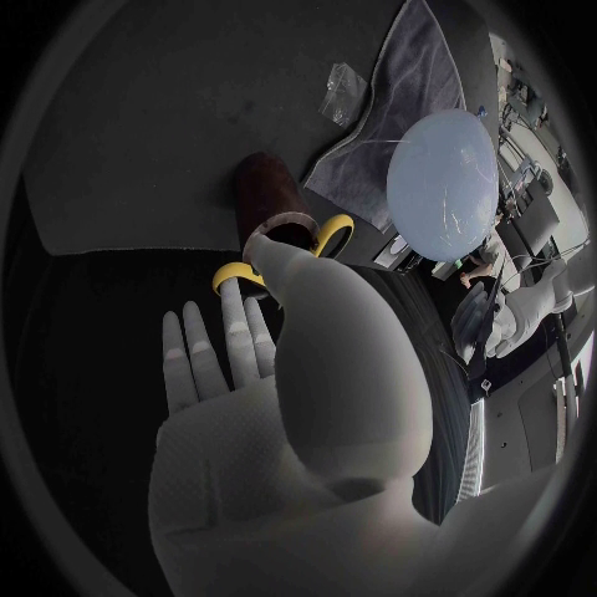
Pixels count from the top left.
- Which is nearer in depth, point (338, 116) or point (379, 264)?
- point (338, 116)
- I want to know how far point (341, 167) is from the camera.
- 231 millimeters
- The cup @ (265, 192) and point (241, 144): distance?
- 78 millimeters
